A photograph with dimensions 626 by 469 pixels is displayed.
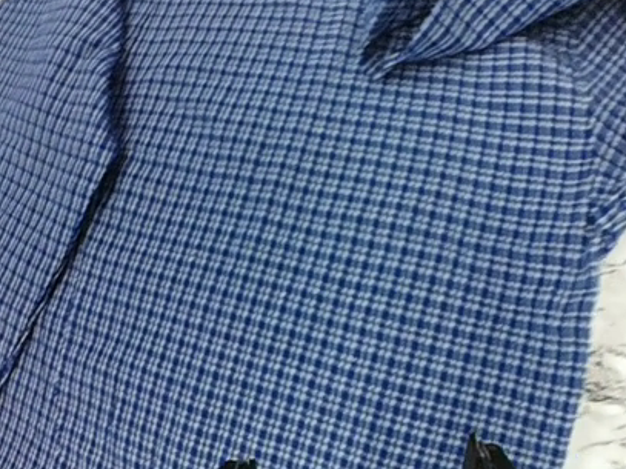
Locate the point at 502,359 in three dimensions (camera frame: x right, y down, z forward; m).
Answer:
(0.072, 0.048, 0.190)

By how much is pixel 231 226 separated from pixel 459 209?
0.330ft

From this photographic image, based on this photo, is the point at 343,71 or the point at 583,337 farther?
the point at 343,71

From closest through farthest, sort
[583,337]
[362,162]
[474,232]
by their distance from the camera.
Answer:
[583,337] < [474,232] < [362,162]

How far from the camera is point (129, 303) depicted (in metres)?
0.244

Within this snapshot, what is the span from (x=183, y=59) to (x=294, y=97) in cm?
7.2

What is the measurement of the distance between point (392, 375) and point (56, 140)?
0.211m

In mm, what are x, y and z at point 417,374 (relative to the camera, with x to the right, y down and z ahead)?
(41, 55, 201)

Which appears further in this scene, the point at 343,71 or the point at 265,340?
the point at 343,71

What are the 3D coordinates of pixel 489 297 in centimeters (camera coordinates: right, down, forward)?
(6.9, 2.5, 19.9)

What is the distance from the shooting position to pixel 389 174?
224mm

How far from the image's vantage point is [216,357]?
22.4 cm

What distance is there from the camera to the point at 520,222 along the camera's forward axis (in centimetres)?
20.1

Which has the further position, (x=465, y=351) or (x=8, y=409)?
(x=8, y=409)

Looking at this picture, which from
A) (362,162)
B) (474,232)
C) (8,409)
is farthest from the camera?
(8,409)

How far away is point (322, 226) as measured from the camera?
0.744 feet

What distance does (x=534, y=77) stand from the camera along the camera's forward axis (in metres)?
0.206

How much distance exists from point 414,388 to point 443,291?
0.132 feet

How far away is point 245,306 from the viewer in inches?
8.93

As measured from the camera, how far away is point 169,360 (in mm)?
229

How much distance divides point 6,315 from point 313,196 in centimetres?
17.9

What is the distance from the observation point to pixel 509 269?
199 mm

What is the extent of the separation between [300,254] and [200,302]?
1.99 inches
